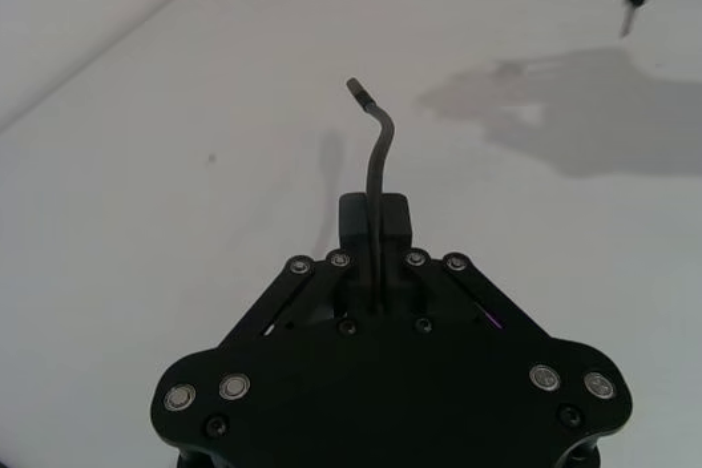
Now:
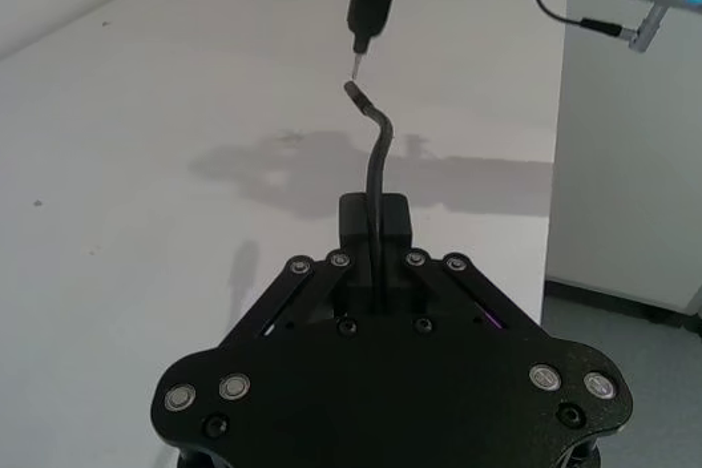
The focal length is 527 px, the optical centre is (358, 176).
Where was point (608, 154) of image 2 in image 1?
out of view
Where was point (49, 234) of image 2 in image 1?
[220, 197]
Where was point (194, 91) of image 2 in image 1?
[382, 10]
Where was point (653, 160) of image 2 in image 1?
out of view
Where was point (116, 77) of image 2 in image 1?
out of view
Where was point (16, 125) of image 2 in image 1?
[196, 64]
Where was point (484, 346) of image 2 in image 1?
on the gripper
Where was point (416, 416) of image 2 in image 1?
on the gripper
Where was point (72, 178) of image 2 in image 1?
[246, 128]
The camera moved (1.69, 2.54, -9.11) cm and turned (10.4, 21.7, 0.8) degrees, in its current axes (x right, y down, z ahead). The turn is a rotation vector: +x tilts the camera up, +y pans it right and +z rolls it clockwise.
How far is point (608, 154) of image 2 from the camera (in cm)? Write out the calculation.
In image 1: out of view, so can't triangulate
Estimated depth ≈ 93.1 cm
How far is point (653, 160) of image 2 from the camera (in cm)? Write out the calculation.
In image 1: out of view, so can't triangulate
Estimated depth ≈ 90.9 cm
